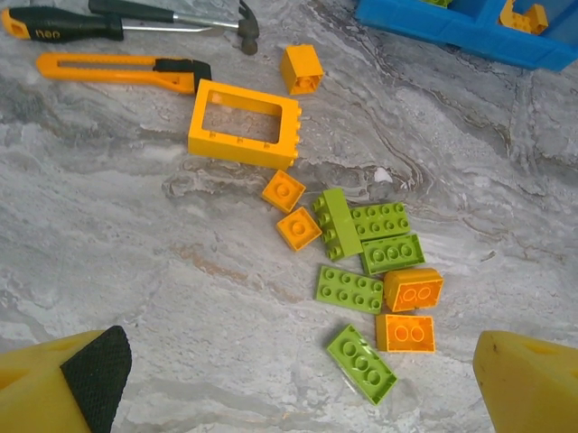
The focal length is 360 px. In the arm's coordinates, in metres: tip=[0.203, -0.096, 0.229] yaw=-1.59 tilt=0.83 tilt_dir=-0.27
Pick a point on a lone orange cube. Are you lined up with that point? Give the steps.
Lone orange cube: pixel (300, 68)
Where the gripper would land if lowered vertically: (229, 347)
Error right in the picture ≈ 0.052 m
Error up in the picture ≈ 0.272 m
Picture right, in the arm's axes = (cos(yaw), sin(yaw)) = (cos(-1.59), sin(-1.59)) = (-0.019, -1.000)
Picture up, in the arm's axes = (-sin(yaw), cos(yaw)) = (1.000, -0.019)
Move = error right × picture right + error up × picture up = 0.052 × (-0.019, -1.000) + 0.272 × (1.000, -0.019) = (0.271, -0.057) m
Goal = tip + move = (0.203, -0.096) + (0.271, -0.057) = (0.474, -0.153) m
Length of the move = √(0.271² + (-0.057)²) = 0.277 m
Lined up (within 0.02 m)? 0.277 ≥ 0.02, so no
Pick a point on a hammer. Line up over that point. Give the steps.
Hammer: pixel (192, 19)
Where the gripper would land if lowered vertically: (229, 347)
Error right in the picture ≈ -0.062 m
Error up in the picture ≈ 0.329 m
Picture right, in the arm's axes = (cos(yaw), sin(yaw)) = (cos(-1.59), sin(-1.59)) = (-0.019, -1.000)
Picture up, in the arm's axes = (-sin(yaw), cos(yaw)) = (1.000, -0.019)
Move = error right × picture right + error up × picture up = -0.062 × (-0.019, -1.000) + 0.329 × (1.000, -0.019) = (0.330, 0.056) m
Goal = tip + move = (0.203, -0.096) + (0.330, 0.056) = (0.533, -0.040) m
Length of the move = √(0.330² + 0.056²) = 0.335 m
Lined up to begin with (within 0.02 m)? 0.335 ≥ 0.02, so no
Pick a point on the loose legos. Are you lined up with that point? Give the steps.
Loose legos: pixel (392, 253)
Where the gripper would land if lowered vertically: (229, 347)
Error right in the picture ≈ 0.154 m
Error up in the picture ≈ 0.088 m
Picture right, in the arm's axes = (cos(yaw), sin(yaw)) = (cos(-1.59), sin(-1.59)) = (-0.019, -1.000)
Picture up, in the arm's axes = (-sin(yaw), cos(yaw)) = (1.000, -0.019)
Move = error right × picture right + error up × picture up = 0.154 × (-0.019, -1.000) + 0.088 × (1.000, -0.019) = (0.085, -0.156) m
Goal = tip + move = (0.203, -0.096) + (0.085, -0.156) = (0.288, -0.252) m
Length of the move = √(0.085² + (-0.156)²) = 0.178 m
Lined up (within 0.02 m)? 0.178 ≥ 0.02, so no
